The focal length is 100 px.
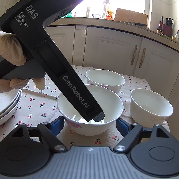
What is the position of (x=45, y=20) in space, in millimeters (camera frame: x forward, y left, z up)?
(71, 40, 63)

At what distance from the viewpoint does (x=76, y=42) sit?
26.91 inches

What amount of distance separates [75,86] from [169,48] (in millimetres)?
771

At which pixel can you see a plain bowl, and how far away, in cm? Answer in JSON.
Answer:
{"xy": [151, 107], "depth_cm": 22.8}

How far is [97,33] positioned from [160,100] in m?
0.590

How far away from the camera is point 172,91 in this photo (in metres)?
0.638

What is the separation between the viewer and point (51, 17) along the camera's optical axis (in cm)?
7.6

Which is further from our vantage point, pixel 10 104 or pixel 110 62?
pixel 110 62

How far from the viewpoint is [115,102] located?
0.169 m

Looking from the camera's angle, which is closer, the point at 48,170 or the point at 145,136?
the point at 48,170

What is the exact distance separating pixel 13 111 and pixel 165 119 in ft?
0.988

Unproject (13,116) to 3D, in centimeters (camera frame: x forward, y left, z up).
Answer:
(17.8, 17.1, -5.8)

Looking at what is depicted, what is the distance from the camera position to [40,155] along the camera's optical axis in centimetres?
4.4

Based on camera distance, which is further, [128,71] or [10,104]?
[128,71]

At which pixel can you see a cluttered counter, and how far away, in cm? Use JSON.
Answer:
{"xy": [93, 22], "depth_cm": 55.2}

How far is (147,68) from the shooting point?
2.080ft

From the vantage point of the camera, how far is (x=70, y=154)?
0.049 m

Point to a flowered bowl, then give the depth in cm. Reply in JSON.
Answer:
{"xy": [105, 80], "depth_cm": 32.0}

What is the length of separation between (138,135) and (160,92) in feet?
2.636

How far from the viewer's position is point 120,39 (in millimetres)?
602
